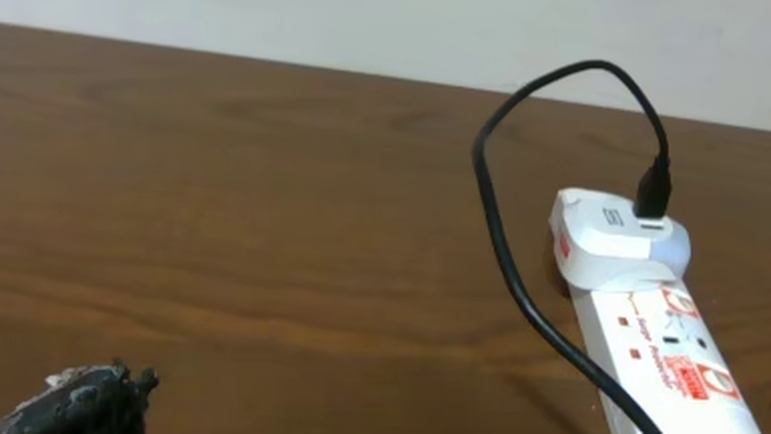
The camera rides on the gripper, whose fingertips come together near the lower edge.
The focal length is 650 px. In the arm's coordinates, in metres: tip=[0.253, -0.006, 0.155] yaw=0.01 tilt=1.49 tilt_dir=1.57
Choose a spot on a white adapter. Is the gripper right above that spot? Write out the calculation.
White adapter: pixel (619, 252)
Where the gripper would land: below the image
Gap right in the image ≈ 0.099 m
Gap up in the image ≈ 0.217 m
Image right, in the arm's axes = (cos(yaw), sin(yaw)) = (cos(0.01), sin(0.01)) = (1.000, 0.010)
Image up, in the arm's axes = (-sin(yaw), cos(yaw)) = (-0.010, 1.000)
Move = gap right × image right + gap up × image up = 0.099 × (1.000, 0.010) + 0.217 × (-0.010, 1.000) = (0.097, 0.218) m
Goal = tip + move = (0.253, -0.006) + (0.097, 0.218) = (0.350, 0.212) m
Length of the move = √(0.097² + 0.218²) = 0.239 m
Lined up (within 0.02 m)? 0.239 ≥ 0.02, so no
